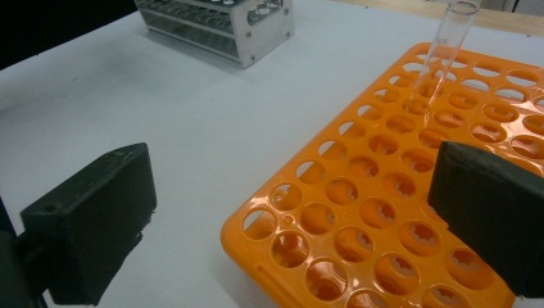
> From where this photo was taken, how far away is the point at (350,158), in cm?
Its depth is about 17.3 cm.
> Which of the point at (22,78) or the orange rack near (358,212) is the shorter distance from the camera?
The orange rack near (358,212) is the nearer one.
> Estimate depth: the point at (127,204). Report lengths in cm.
Roughly 7.2 cm from the viewpoint.
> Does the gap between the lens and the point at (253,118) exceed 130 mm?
Yes
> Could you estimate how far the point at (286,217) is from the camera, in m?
Somewhere near 0.152 m.
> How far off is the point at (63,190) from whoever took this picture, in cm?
Estimated at 6.1 cm.
